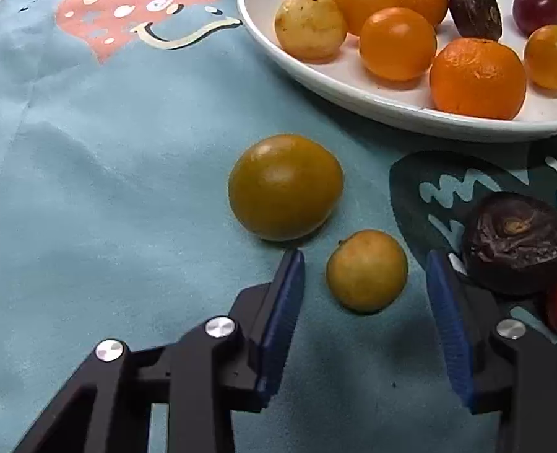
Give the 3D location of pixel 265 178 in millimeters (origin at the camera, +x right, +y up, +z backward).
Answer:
(-4, 16, -125)

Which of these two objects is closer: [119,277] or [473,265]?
[473,265]

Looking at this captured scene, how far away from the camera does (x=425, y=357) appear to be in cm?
11.9

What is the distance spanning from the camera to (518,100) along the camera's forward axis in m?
0.133

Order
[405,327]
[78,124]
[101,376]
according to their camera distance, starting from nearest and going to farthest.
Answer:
[101,376] → [405,327] → [78,124]

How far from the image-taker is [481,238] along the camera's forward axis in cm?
11.9

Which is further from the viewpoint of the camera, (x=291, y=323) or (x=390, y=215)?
(x=390, y=215)

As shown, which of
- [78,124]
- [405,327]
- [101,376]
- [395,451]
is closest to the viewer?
[101,376]

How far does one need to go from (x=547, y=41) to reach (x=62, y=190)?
259mm

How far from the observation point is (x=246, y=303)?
0.100 m

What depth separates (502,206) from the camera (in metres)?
0.122

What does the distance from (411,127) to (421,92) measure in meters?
0.045

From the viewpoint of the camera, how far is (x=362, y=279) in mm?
118

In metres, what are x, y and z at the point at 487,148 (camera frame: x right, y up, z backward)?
(0.099, 0.035, -0.159)

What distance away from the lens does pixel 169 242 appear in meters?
0.148

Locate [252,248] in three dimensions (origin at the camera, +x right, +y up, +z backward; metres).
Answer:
(-0.010, -0.008, -0.146)

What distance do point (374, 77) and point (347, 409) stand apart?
0.514 ft

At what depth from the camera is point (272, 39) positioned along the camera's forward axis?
0.184 meters

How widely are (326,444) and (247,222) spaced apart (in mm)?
79

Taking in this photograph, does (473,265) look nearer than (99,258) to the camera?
Yes

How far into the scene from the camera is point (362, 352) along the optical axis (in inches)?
4.81

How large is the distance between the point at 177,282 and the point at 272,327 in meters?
0.064

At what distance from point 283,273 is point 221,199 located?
2.31 inches
